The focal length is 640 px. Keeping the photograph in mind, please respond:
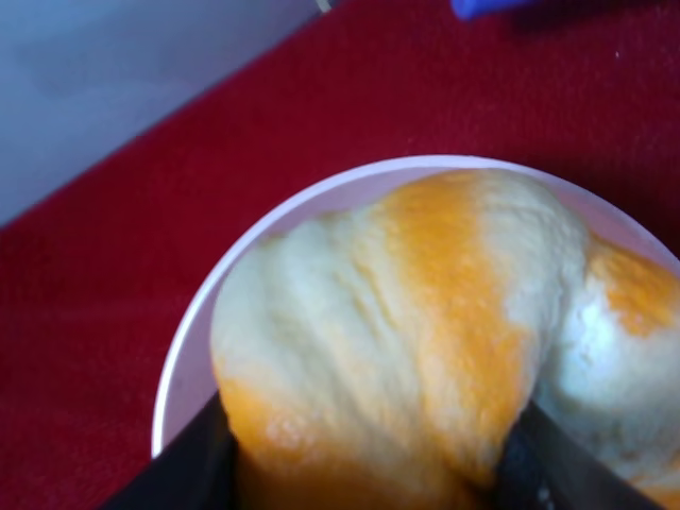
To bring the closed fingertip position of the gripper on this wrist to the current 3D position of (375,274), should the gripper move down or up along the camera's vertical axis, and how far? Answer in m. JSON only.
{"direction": "up", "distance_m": 0.028}

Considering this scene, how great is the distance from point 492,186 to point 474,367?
35 millimetres

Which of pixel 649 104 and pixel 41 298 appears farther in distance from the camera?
pixel 41 298

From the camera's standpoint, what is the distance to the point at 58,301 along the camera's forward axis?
10.50 inches

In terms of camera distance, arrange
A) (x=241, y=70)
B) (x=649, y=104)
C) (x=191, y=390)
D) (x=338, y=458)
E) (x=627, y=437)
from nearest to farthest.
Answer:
(x=338, y=458)
(x=627, y=437)
(x=191, y=390)
(x=649, y=104)
(x=241, y=70)

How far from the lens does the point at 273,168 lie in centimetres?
25.0

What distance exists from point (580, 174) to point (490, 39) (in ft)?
0.194

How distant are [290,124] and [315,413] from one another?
17.8 centimetres

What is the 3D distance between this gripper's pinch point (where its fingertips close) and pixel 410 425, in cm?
3.6

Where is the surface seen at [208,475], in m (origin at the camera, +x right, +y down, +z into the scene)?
(-0.018, 0.029, 0.086)

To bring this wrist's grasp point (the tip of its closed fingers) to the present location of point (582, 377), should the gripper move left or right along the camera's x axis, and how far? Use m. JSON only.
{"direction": "right", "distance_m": 0.035}

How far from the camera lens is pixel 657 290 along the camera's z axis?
10.9cm

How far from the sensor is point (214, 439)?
9.5 centimetres

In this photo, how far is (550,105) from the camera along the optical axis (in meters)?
0.230

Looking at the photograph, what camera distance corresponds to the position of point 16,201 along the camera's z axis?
26.8cm

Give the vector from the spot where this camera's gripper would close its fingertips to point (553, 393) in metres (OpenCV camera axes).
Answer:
(0.031, -0.008, -0.017)

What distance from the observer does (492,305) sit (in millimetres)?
94

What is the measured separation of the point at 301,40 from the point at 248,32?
0.069 ft

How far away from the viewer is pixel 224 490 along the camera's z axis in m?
0.091

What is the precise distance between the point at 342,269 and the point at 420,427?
27 mm

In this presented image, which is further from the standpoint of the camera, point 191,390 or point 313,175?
point 313,175

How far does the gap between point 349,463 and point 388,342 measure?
0.057 feet

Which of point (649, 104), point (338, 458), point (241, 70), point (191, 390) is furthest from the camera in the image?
point (241, 70)

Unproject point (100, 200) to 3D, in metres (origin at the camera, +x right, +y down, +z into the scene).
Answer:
(-0.101, -0.024, 0.266)

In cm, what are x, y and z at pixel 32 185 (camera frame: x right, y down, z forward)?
(-12.7, -3.0, 26.4)

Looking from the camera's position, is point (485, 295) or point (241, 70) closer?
point (485, 295)

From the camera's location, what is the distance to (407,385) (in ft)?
0.297
